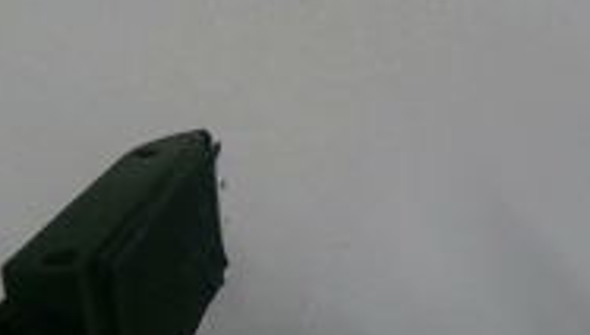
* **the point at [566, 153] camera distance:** 0.176 m
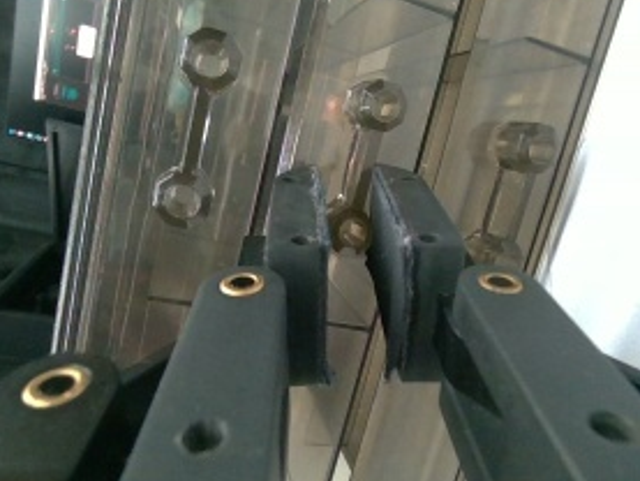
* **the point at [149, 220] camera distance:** 0.098 m
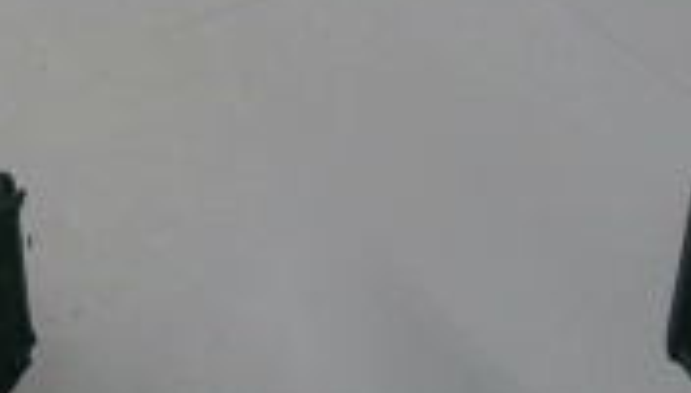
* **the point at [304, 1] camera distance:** 0.223 m
